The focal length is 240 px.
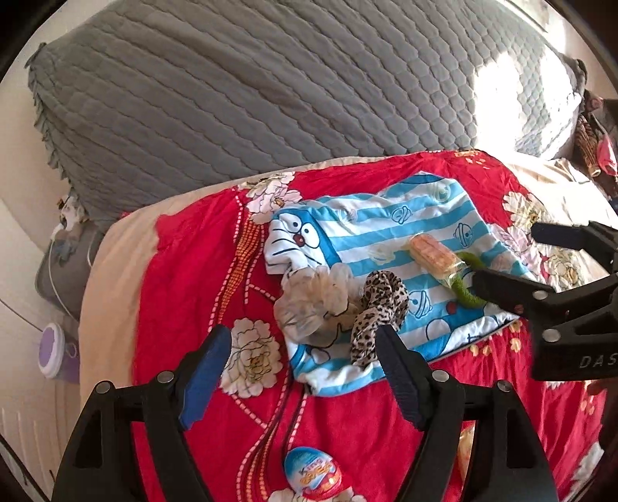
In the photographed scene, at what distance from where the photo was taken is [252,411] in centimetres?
23.1

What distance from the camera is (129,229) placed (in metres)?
0.435

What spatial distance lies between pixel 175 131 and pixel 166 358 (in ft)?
1.420

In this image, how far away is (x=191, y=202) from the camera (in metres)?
0.448

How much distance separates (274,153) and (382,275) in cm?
36.7

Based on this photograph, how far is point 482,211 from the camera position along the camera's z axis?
1.132 feet

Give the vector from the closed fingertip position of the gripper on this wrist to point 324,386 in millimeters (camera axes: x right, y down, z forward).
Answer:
(18, 78, 66)

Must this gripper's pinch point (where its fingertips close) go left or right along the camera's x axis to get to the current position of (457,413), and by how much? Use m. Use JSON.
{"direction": "right", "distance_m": 0.047}

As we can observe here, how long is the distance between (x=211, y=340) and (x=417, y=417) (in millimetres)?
88

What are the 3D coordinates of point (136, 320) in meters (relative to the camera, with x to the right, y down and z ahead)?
(-0.269, 0.091, 0.303)

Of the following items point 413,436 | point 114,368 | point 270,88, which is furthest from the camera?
point 270,88

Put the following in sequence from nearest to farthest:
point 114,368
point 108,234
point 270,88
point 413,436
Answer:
point 413,436
point 114,368
point 270,88
point 108,234

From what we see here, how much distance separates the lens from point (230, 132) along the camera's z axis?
42.8 cm

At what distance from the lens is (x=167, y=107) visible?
0.346 metres

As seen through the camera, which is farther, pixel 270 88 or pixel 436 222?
pixel 270 88

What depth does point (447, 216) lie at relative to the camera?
331 mm

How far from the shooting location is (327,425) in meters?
0.222

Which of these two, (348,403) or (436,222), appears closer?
(348,403)

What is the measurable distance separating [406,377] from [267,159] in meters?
0.513

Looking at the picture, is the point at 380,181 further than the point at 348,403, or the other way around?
the point at 380,181

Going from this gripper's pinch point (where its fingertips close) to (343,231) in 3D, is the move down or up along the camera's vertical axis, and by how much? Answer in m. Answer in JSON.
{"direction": "up", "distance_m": 0.083}

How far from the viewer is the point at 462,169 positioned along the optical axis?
0.402 metres

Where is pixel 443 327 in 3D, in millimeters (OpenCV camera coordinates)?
(175, 81, 257)

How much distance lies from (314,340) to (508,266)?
10.91 inches

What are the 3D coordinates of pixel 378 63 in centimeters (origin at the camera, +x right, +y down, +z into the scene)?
(15.9, -43.0, 36.1)

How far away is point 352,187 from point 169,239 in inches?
13.63

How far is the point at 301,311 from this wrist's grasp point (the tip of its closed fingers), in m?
0.105
